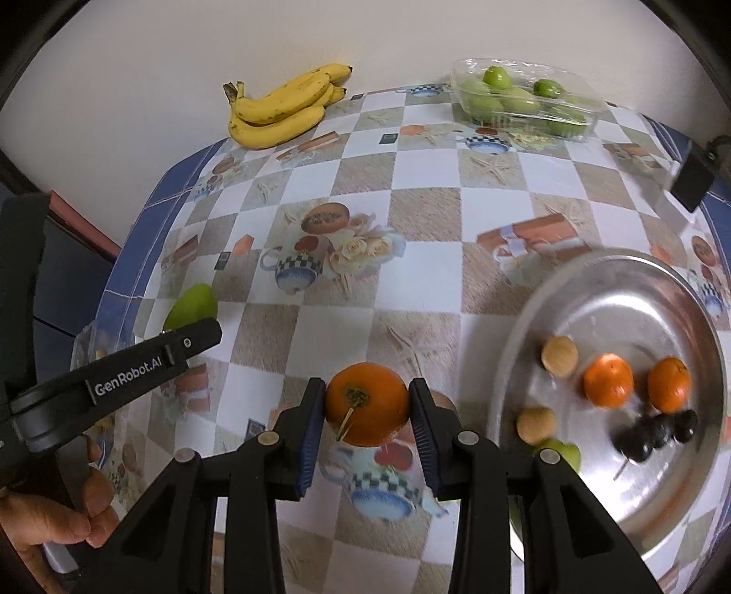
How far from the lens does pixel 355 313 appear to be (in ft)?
0.73

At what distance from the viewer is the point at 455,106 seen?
11.30 inches

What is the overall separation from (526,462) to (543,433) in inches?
3.77

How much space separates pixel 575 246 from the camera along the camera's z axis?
0.595ft

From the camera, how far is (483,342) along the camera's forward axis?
0.603 feet

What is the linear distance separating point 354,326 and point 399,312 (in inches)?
1.43

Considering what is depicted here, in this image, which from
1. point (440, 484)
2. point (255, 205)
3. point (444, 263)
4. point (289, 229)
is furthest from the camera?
point (255, 205)

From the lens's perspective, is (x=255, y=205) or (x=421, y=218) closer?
(x=421, y=218)

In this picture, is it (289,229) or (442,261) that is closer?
(442,261)

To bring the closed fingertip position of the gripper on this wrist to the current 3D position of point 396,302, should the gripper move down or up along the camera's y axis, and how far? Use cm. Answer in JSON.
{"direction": "up", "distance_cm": 4.5}

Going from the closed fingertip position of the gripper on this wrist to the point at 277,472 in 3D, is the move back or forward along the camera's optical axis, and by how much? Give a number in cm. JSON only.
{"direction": "back", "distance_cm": 6.4}

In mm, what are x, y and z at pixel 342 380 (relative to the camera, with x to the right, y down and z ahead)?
(-9, 26, 107)

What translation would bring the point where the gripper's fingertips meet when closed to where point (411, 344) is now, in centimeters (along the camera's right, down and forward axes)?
(3.3, -1.5, 7.0)

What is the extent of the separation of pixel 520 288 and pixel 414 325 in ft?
0.28

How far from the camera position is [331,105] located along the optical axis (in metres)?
0.38

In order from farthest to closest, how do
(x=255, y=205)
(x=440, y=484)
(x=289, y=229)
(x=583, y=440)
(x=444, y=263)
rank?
(x=255, y=205) > (x=289, y=229) > (x=444, y=263) > (x=583, y=440) > (x=440, y=484)

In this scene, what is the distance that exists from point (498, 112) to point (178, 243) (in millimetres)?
473

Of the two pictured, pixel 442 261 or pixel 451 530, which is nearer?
pixel 451 530

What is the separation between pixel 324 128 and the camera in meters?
0.35

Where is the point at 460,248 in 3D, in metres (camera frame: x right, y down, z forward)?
(0.078, -0.053, 0.213)

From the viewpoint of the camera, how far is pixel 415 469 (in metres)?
0.17

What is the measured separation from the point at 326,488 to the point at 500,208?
0.27 meters

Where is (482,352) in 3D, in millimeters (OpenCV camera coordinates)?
(82, 26, 182)

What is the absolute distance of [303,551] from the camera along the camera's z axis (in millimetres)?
160

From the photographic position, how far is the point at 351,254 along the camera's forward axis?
24.3cm

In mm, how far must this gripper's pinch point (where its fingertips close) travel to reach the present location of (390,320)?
90

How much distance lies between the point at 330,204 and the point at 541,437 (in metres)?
0.28
